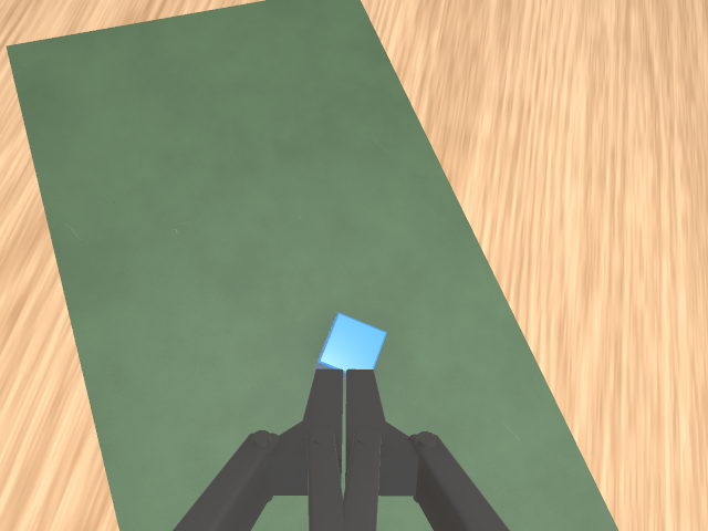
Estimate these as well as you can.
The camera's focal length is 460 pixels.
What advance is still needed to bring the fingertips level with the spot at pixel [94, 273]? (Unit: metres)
0.124 metres
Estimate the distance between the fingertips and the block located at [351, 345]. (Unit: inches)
3.8 inches
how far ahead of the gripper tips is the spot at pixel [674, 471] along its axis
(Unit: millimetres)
93 millimetres
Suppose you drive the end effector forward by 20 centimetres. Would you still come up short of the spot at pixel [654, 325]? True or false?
False
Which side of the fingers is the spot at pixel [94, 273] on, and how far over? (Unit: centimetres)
Left 14.7 centimetres
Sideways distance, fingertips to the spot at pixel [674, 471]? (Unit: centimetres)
Right 20.1 centimetres
